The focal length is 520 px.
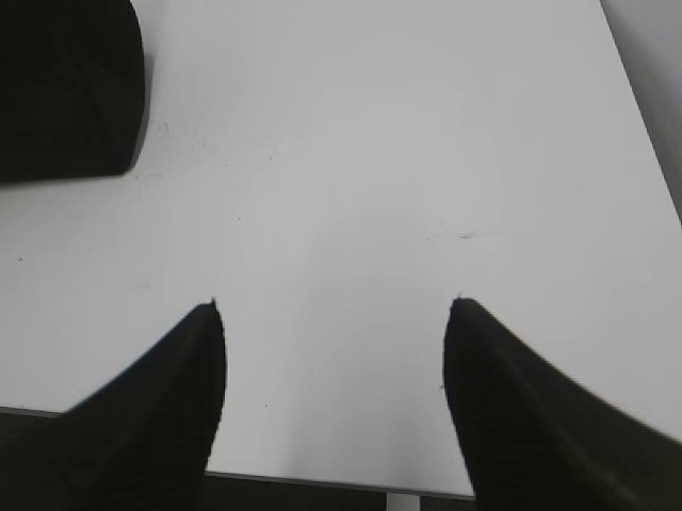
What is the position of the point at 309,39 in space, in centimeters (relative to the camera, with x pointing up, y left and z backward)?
(18.6, 3.2, -49.7)

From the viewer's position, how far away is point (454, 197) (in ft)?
1.328

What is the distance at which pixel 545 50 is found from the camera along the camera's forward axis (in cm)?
50.1

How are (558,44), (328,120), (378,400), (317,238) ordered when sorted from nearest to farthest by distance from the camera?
(378,400) → (317,238) → (328,120) → (558,44)

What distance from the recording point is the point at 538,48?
0.502m

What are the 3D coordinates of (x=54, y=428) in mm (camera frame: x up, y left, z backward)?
(-26, 39, -72)

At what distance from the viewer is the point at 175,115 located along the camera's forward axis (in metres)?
0.439

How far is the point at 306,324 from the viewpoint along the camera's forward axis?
344 millimetres

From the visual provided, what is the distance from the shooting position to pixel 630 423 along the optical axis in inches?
2.92

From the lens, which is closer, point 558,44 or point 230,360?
point 230,360

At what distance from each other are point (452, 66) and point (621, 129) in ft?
0.511

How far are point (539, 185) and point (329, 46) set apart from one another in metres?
0.232

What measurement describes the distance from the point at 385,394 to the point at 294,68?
0.987 feet

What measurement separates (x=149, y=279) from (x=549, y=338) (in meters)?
0.270

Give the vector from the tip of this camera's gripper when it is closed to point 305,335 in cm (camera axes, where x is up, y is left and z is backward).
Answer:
(-3.9, 2.4, -21.8)

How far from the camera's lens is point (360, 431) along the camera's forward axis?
0.310 metres

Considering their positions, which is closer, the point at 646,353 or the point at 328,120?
the point at 646,353

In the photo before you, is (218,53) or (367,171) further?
(218,53)

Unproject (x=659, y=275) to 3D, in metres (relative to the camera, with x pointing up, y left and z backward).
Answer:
(-0.028, -0.225, -0.375)

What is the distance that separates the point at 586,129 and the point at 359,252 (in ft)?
0.764

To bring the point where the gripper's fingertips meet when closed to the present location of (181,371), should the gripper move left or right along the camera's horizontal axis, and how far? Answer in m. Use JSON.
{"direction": "left", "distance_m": 0.026}

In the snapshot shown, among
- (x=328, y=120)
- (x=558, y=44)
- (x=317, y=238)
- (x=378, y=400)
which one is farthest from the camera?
(x=558, y=44)

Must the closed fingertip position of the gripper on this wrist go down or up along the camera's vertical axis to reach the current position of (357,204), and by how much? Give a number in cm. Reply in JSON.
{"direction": "up", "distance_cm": 4.9}

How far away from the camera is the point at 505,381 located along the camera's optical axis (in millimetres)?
87

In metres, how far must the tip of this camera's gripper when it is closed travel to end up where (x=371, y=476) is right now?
0.208

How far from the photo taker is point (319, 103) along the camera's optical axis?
0.453 m

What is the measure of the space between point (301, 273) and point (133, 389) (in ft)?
0.925
